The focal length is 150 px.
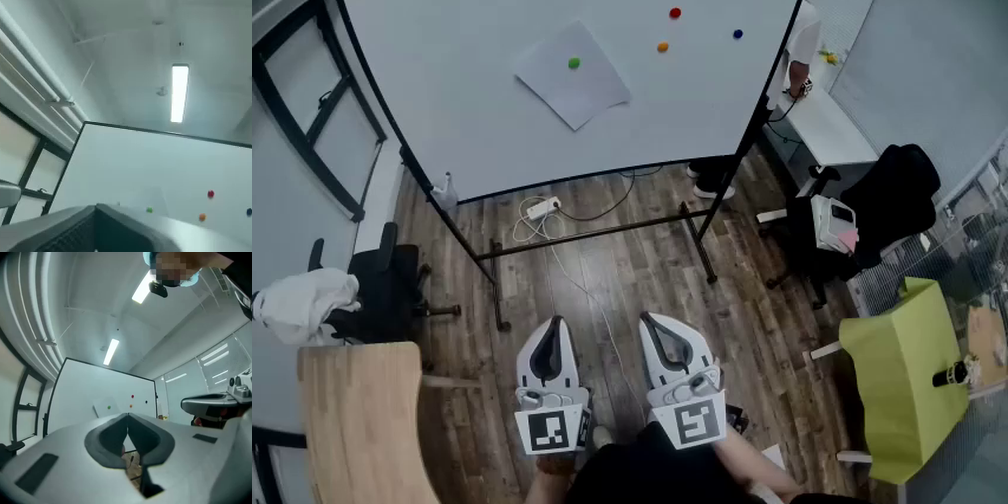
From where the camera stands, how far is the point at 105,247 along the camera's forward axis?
85 millimetres

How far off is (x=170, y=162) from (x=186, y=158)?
0.09 meters

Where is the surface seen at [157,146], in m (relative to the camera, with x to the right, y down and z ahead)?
(0.172, 0.110, 0.823)

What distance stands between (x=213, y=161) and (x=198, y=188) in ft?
0.53

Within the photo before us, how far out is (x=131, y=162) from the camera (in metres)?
0.80

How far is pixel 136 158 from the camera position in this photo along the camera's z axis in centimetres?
80.9

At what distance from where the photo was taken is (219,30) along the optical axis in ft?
5.84

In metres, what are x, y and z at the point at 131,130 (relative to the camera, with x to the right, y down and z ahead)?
(0.033, 0.026, 0.894)

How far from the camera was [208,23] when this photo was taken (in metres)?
1.74

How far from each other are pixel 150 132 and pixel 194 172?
0.32 metres

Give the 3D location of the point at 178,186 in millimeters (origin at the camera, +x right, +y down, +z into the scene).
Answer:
(268, 291, 708)

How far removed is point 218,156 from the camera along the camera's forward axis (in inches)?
29.00

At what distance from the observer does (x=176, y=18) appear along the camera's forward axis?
1.77 m

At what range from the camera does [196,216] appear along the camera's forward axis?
0.63 m

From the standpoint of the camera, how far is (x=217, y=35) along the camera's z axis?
1848 mm

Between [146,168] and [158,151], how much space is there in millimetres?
112
